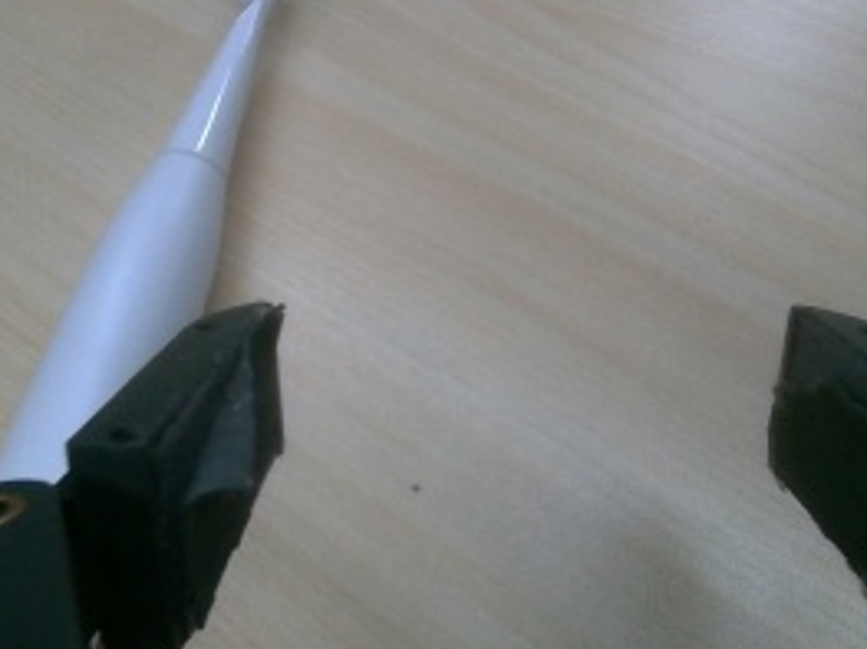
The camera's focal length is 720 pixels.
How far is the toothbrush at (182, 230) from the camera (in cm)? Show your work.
Physical size ≈ 2.1 cm
Opposite edges: (125, 205), (218, 247)
Apparent size = √((218 − 125)² + (247 − 205)²) = 102 px
Depth = focal length × physical size ÷ apparent size = 720 × 2.1 ÷ 102 = 14.8 cm
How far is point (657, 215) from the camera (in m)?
0.17
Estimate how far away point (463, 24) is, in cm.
20.1
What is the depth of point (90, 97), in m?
0.19
